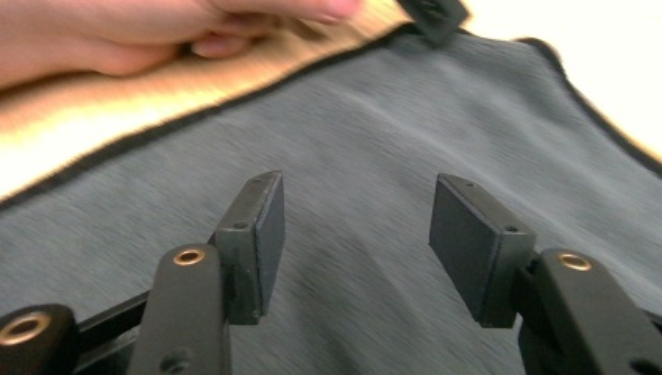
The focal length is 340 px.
lens-to-pixel (89, 33) distance: 140 mm
pixel (55, 105) camera distance: 161 mm
closer: pixel (467, 124) or pixel (353, 192): pixel (353, 192)
pixel (149, 41) depth from viewpoint: 148 mm
